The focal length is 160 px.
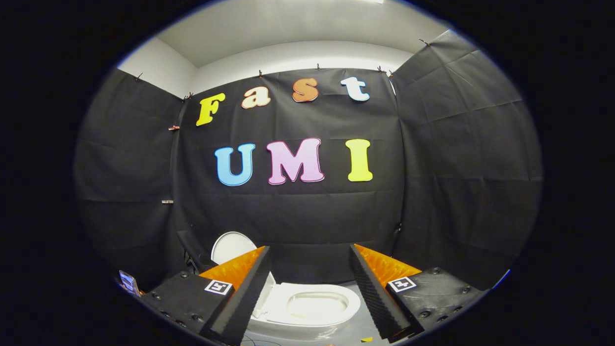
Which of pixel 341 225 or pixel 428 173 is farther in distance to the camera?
pixel 341 225

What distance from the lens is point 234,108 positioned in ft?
3.516

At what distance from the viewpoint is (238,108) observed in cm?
106.9

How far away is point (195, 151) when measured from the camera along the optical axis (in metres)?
1.051

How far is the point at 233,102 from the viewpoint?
3.559 ft

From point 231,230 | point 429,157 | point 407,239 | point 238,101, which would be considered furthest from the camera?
point 238,101

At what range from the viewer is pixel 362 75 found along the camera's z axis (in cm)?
100.9

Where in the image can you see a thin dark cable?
(274, 345)

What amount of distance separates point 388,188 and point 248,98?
1250 millimetres

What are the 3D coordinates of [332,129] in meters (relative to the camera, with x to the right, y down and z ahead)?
(0.157, -0.318, 0.992)

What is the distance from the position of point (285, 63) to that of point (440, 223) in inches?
70.38

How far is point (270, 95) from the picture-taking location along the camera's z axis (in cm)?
105.9

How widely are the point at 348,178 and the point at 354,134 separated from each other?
0.326m

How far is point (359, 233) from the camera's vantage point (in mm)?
909

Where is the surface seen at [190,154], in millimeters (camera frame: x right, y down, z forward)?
(-946, -180, 1051)

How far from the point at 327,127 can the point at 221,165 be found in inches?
30.52

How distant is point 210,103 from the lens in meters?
1.105

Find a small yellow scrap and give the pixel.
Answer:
[367,339]

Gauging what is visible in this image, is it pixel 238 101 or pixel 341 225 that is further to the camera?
pixel 238 101
